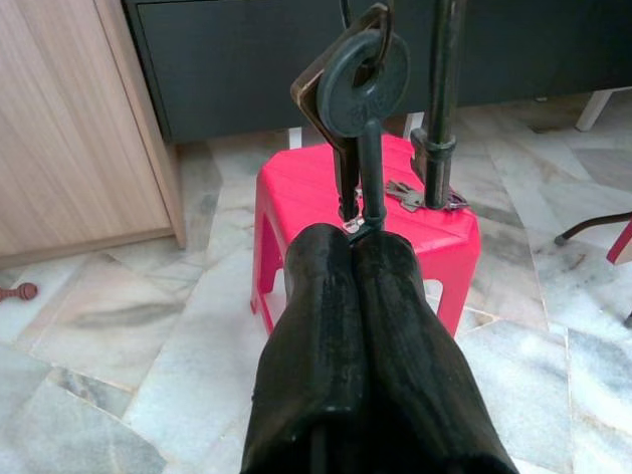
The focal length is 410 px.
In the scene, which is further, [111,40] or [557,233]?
[557,233]

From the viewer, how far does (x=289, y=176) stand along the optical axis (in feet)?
2.084

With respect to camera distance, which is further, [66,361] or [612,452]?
[66,361]

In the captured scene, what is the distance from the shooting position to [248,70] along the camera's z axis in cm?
97.8

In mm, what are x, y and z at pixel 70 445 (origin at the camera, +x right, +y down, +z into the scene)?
(-468, 398, 773)

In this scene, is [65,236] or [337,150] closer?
[337,150]

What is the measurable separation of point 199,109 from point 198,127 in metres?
0.049

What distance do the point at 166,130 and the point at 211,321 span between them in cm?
49.4

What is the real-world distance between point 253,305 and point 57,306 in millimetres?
474

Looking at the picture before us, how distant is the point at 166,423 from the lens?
2.638 ft

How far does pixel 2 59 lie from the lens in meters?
0.683

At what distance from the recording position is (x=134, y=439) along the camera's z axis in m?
0.783

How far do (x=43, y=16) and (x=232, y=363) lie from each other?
0.725 metres

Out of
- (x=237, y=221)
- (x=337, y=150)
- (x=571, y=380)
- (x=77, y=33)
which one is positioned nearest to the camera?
(x=337, y=150)

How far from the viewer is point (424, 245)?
54.2 cm

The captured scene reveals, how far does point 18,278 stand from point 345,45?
4.014 ft

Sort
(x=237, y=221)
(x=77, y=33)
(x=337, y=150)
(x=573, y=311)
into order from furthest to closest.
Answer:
(x=237, y=221) > (x=573, y=311) > (x=77, y=33) > (x=337, y=150)

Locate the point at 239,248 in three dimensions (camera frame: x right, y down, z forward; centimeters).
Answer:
(-21.0, 3.1, 112.3)

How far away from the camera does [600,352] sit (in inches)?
36.72

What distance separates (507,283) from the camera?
3.485 feet

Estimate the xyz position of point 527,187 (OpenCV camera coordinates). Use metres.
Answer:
(0.701, -0.166, 1.343)

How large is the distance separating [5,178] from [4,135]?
105mm

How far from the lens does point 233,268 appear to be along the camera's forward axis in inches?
42.33
